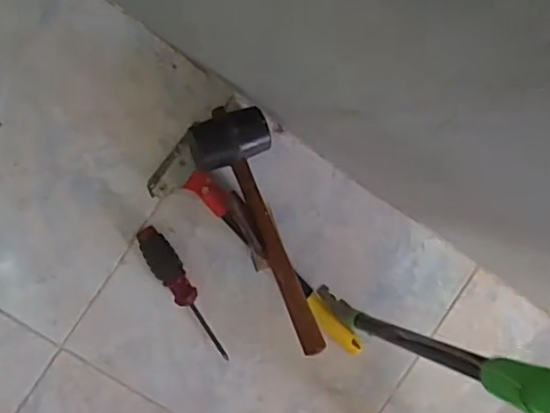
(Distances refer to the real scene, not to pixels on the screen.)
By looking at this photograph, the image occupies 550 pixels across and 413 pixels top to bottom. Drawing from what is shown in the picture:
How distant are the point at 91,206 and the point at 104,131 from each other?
92 mm

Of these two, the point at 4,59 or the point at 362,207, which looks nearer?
the point at 4,59

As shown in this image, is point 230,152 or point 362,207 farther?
point 362,207

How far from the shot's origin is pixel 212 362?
734 mm

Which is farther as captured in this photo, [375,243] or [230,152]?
[375,243]

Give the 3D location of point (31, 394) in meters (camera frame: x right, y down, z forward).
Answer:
(-0.294, 0.227, 0.704)

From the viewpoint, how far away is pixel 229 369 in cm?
73.9

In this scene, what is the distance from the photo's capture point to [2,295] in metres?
0.694

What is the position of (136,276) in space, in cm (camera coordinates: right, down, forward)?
(-16.7, 8.4, 70.6)

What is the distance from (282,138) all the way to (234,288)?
196 millimetres

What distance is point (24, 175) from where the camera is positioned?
0.687m

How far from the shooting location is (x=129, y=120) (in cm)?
70.6

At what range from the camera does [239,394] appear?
0.748m

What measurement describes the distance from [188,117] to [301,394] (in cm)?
38.0

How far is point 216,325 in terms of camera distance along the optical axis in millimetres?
726

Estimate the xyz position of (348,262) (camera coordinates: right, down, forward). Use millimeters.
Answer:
(92, 70, 742)

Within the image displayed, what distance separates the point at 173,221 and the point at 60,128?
17.1 cm

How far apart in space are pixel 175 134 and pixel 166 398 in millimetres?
329

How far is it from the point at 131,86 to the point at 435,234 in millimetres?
432

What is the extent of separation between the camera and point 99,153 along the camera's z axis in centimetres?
70.0

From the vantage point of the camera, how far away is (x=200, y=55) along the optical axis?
71.2 cm
